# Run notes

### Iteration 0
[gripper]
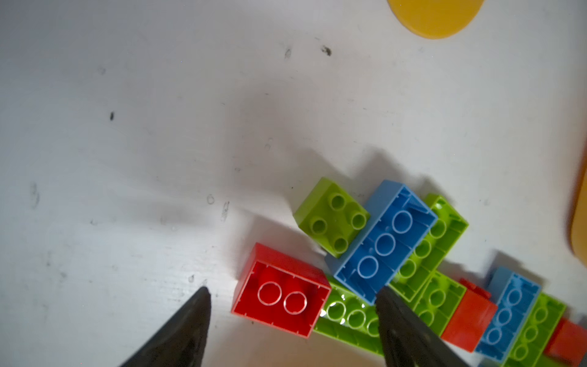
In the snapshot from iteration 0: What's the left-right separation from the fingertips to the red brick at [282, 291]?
Something like 0.5cm to the left.


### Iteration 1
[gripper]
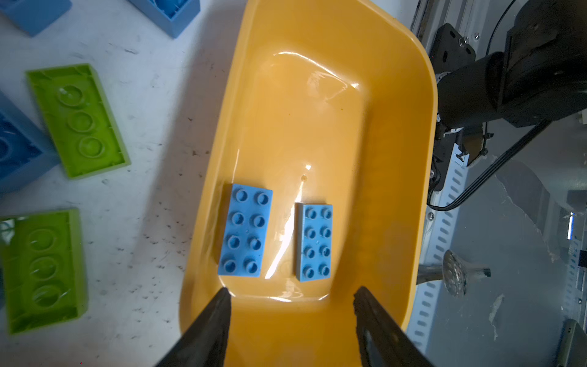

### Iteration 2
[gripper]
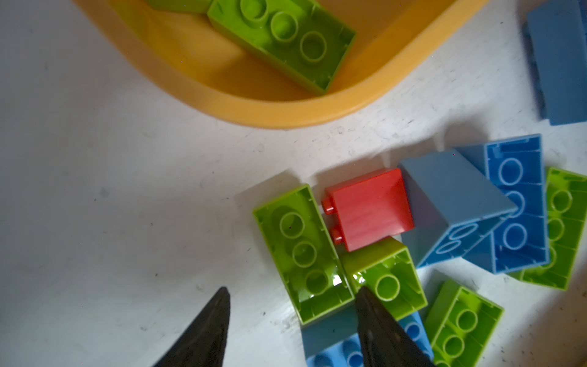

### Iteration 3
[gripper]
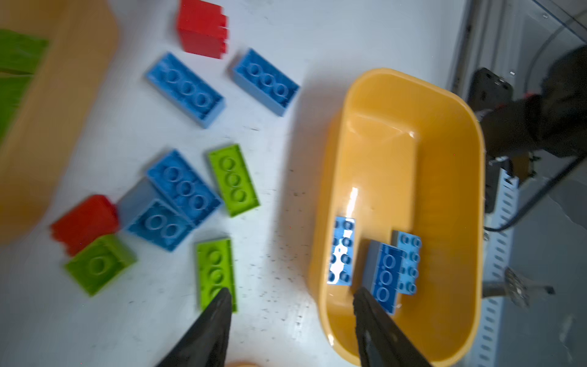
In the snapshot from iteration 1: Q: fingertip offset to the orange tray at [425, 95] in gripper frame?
11.7cm to the right, 6.8cm up and 12.6cm forward.

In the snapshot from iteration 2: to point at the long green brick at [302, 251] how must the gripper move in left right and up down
0.6cm to the right and 0.6cm up, roughly.

